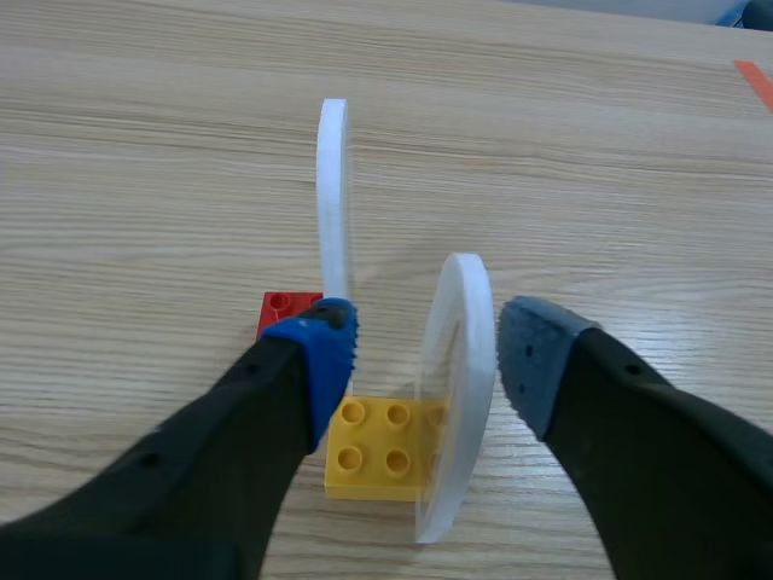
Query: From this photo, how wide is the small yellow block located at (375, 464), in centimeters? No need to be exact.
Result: 3 cm
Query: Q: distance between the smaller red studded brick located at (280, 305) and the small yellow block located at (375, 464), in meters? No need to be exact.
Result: 0.07 m
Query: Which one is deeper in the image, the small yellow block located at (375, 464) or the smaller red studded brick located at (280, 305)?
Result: the smaller red studded brick
